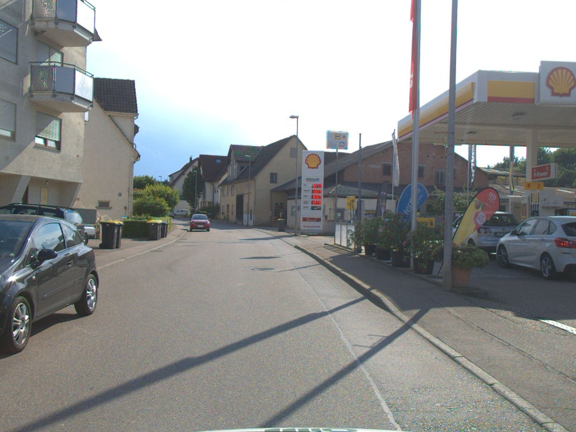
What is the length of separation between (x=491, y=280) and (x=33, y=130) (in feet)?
60.2

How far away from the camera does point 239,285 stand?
12.7 meters

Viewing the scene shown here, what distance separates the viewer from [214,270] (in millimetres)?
16175

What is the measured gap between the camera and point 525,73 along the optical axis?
17028 millimetres

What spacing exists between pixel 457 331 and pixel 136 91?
36.2 meters

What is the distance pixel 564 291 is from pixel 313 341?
23.7 feet

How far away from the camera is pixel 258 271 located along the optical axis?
15855 mm

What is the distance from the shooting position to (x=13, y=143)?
2196 centimetres

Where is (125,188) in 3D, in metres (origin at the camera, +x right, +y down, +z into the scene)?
(-10.80, -1.75, 38.33)

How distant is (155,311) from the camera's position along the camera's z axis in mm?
9245

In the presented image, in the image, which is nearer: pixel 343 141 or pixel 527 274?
pixel 527 274

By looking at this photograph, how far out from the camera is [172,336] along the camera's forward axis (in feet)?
24.1

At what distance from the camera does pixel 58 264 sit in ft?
24.7

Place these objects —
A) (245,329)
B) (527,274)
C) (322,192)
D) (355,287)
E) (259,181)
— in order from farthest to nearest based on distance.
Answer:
(259,181) > (322,192) > (527,274) > (355,287) > (245,329)

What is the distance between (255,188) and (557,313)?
6303 centimetres

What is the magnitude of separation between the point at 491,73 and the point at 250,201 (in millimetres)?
57997

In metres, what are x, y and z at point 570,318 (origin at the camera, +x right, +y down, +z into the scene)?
(4.30, 1.48, 8.91)

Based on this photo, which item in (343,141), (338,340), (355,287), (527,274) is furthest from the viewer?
(343,141)

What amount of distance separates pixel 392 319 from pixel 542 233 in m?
8.59

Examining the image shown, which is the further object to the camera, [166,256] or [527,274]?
[166,256]

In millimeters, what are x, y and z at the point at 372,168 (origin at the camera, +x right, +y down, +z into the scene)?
(9020, -4861, 62252)

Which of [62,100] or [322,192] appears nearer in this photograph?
[62,100]

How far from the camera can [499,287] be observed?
12665mm
